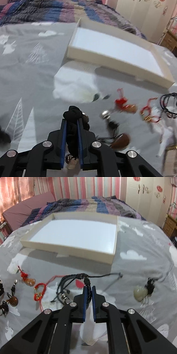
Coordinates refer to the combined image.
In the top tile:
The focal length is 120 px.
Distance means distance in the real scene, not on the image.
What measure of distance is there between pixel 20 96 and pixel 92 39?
0.276 meters

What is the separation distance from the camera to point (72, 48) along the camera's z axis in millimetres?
239

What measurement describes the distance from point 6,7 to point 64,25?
138.0cm

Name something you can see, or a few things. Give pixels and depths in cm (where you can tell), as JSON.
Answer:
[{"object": "grey bed sheet", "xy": [6, 79], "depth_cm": 18.1}, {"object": "black braided bracelet", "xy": [73, 117]}]

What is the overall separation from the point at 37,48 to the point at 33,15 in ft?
3.483

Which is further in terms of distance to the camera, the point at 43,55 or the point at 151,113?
the point at 43,55

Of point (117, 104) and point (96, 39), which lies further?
point (96, 39)

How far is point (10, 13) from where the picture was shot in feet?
3.199

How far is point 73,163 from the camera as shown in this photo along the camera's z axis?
0.105 m

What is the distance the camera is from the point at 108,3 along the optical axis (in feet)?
7.267

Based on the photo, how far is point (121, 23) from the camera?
1.215 meters

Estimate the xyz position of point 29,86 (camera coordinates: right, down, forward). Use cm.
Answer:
(-10.5, -0.5, 18.7)

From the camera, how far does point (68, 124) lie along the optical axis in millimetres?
112

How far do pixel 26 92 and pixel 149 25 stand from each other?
10.210ft

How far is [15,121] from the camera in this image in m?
0.142

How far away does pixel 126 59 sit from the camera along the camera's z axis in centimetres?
32.3

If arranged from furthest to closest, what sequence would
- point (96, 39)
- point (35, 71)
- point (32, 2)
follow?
point (32, 2) > point (96, 39) > point (35, 71)

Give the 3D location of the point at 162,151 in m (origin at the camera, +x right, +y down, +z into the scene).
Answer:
(0.155, 0.121, 0.172)
